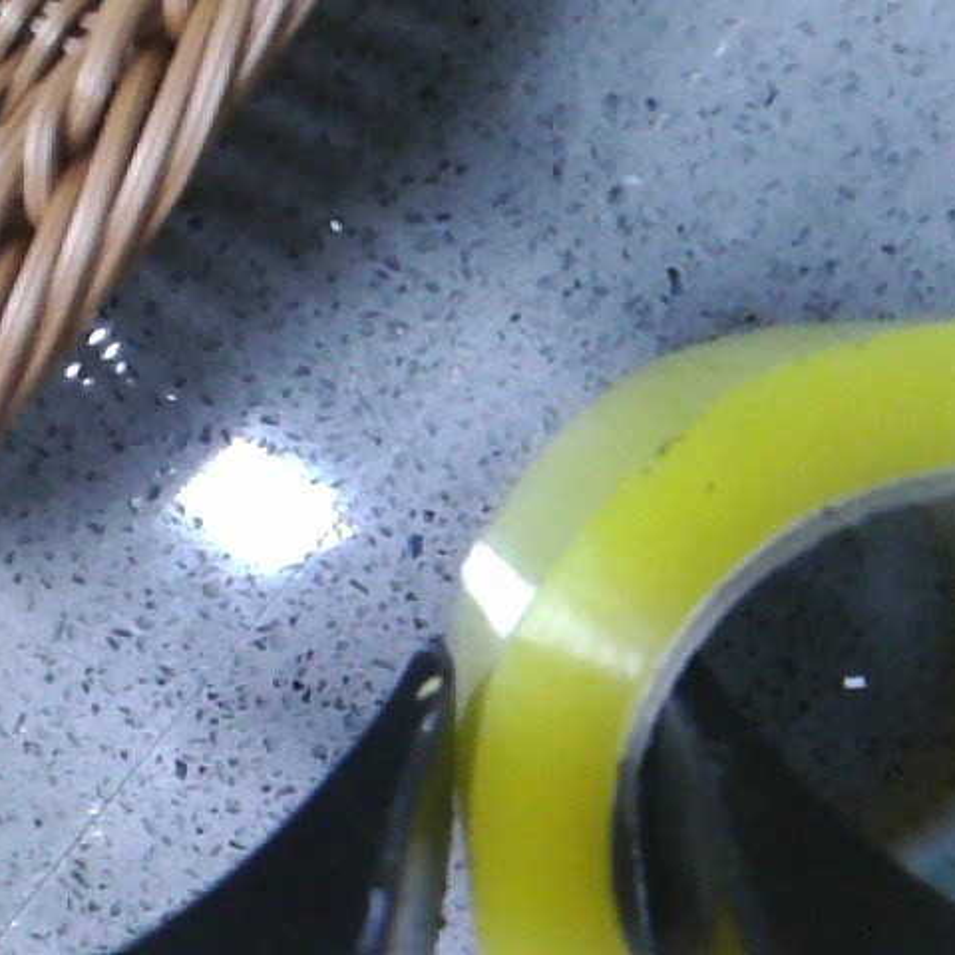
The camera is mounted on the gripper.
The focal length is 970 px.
Operator question: how far should I jog the arm left/right and up/down to center on the brown basket at [50, 128]? -> 4.7 cm to the left, 6.7 cm up
